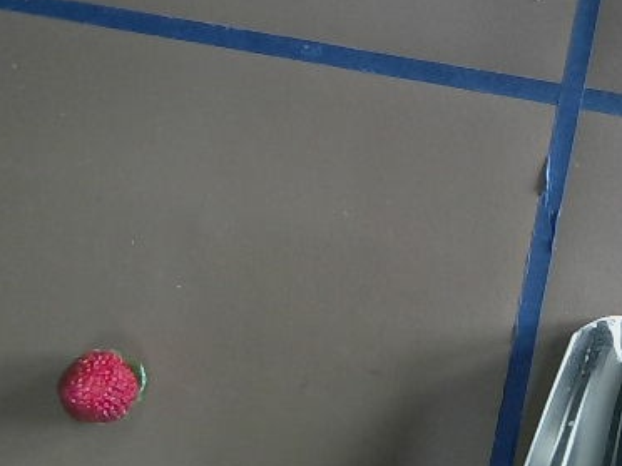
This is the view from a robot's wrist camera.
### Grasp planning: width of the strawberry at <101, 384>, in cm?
3.1 cm wide.

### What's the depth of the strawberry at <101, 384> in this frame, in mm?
Its depth is about 326 mm.

